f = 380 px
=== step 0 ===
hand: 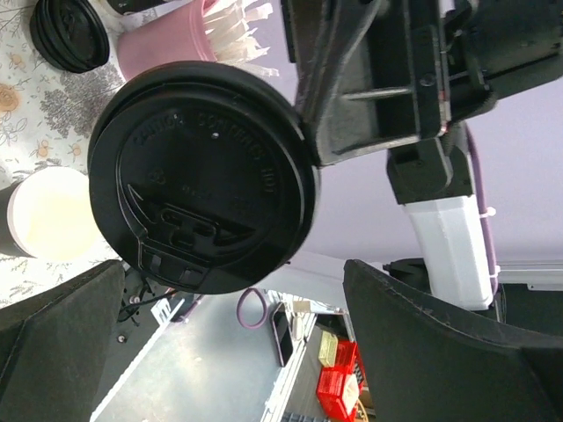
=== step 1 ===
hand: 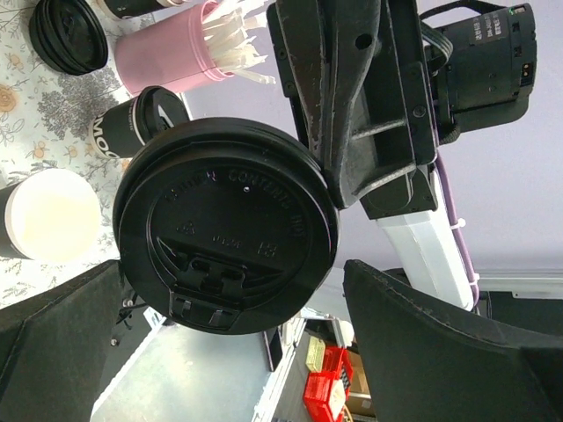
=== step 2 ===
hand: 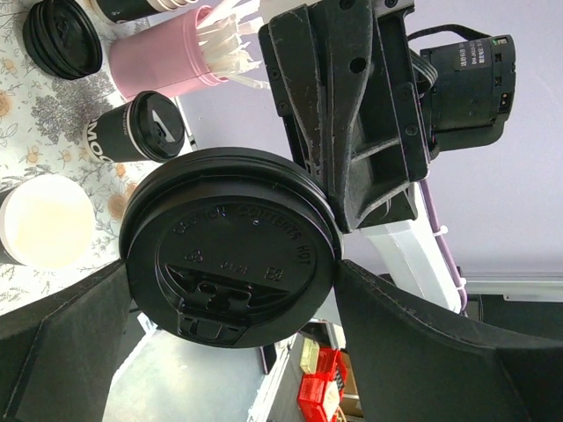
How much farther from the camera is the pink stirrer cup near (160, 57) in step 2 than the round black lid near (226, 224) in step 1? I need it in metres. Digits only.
0.39
